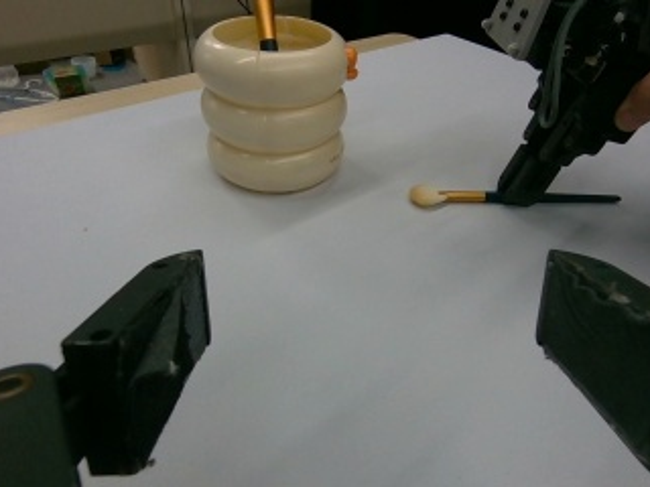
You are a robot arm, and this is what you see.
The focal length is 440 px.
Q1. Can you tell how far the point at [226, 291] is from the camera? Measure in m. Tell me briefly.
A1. About 0.252 m.

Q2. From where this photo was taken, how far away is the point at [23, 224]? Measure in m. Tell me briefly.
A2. Somewhere near 0.287 m.

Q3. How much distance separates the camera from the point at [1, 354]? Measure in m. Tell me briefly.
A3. 0.213 m, roughly.

